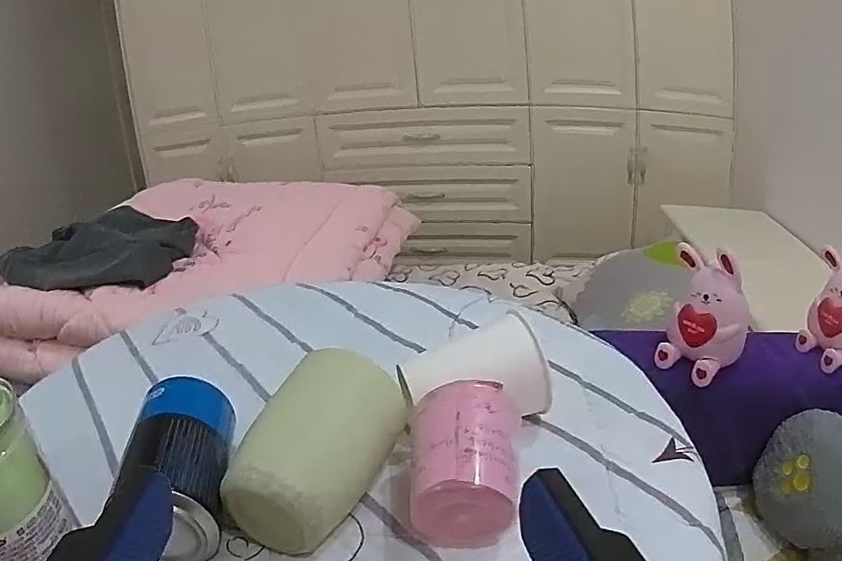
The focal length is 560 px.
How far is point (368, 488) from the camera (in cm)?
32.7
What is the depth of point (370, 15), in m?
1.764
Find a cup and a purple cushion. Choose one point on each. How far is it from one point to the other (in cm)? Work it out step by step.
Cup: pixel (462, 494), depth: about 25.6 cm
Purple cushion: pixel (729, 420), depth: about 60.2 cm
Gap in the image plane: about 44.9 cm
Depth gap = 60.2 - 25.6 = 34.6 cm
Straight-line distance = sqrt(gap in the image plane^2 + depth gap^2) = sqrt(44.9^2 + 34.6^2) = 56.7 cm
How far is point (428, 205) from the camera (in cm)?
205.1
